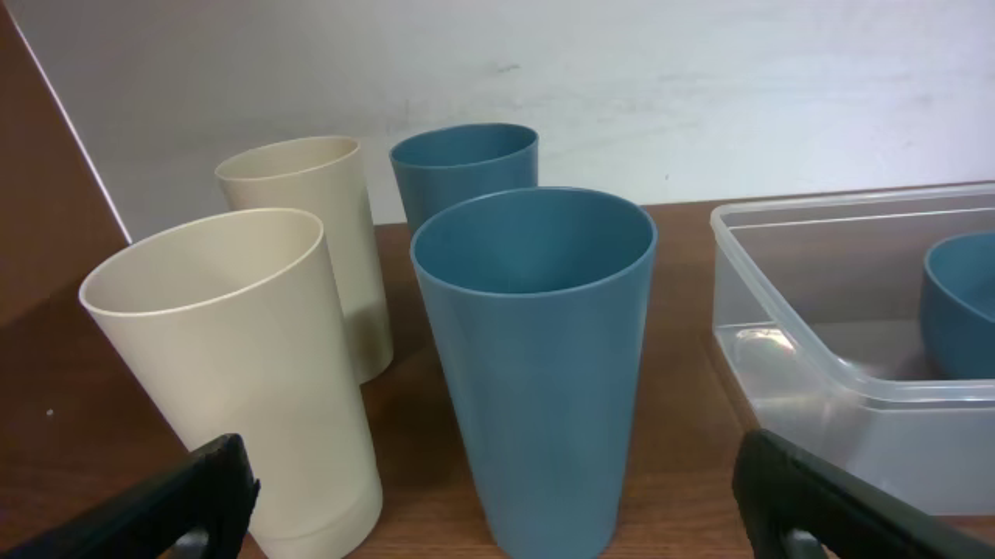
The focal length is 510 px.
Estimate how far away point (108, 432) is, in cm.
36.3
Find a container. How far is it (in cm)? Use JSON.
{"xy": [820, 256], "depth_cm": 35.5}
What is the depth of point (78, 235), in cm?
60.2
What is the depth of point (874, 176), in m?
0.59
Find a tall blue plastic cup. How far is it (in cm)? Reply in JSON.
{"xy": [534, 255], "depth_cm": 24.1}
